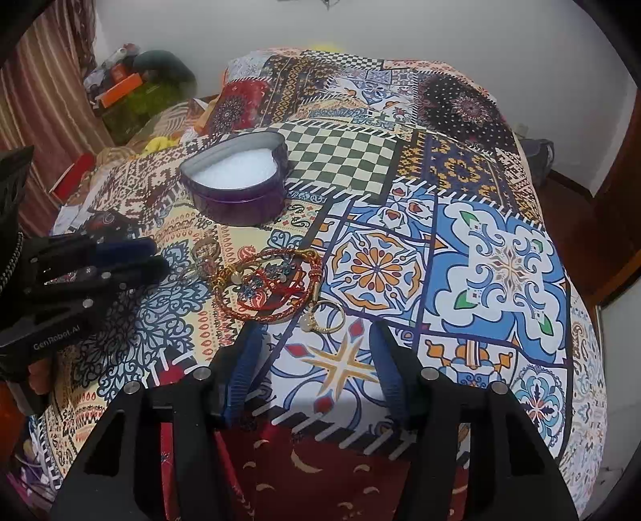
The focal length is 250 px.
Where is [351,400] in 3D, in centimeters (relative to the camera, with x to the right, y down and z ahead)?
(1.7, 5.9, 9.6)

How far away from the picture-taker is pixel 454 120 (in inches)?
16.08

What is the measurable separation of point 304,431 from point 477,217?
0.20 meters

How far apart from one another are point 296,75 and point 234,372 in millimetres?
630

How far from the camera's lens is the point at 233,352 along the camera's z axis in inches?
3.45

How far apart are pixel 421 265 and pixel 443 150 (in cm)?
16.8

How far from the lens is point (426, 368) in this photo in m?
0.07

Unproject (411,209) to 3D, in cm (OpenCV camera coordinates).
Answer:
(7.8, -4.4, 18.1)

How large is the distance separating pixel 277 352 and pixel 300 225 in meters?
0.10

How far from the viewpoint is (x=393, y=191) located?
19.5 cm

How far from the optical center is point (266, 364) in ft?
0.37

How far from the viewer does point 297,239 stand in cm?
17.3

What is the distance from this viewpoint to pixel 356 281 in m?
0.15

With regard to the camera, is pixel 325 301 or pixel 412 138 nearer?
pixel 325 301

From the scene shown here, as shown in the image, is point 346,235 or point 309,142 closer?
point 346,235

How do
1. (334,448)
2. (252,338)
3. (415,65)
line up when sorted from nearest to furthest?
(334,448) < (252,338) < (415,65)

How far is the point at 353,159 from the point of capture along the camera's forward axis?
22.3cm
